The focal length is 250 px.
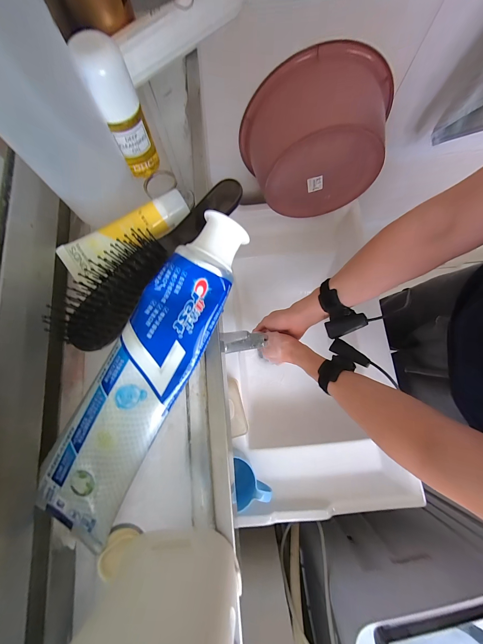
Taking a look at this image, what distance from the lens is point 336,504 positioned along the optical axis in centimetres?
50.1

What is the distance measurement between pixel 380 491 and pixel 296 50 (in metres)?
0.82

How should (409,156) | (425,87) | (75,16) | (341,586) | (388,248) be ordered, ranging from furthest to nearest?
(409,156)
(425,87)
(341,586)
(388,248)
(75,16)

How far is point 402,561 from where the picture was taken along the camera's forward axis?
445mm

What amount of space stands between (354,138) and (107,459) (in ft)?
1.85

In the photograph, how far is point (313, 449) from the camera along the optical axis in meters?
0.56

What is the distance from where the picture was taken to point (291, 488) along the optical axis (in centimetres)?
52.0

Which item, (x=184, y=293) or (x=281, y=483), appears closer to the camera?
(x=184, y=293)

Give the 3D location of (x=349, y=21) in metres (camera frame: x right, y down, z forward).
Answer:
(0.160, -0.449, 0.375)

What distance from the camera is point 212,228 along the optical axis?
14.3 centimetres

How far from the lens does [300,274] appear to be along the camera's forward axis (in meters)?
0.68

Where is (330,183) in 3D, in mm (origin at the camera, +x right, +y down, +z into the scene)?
(192, -299, 542)

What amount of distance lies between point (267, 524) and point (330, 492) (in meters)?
0.14

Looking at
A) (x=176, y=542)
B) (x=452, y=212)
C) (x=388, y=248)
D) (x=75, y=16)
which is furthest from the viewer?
(x=388, y=248)

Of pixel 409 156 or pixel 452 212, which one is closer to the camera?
pixel 452 212

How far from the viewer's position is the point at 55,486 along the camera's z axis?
0.453ft

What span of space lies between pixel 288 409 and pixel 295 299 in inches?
11.68

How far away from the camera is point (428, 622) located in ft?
1.14

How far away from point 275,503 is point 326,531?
0.551ft

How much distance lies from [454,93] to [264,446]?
82.6 cm

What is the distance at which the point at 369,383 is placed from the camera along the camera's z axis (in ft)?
1.33

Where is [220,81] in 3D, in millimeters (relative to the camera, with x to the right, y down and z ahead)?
(-37, -432, 451)
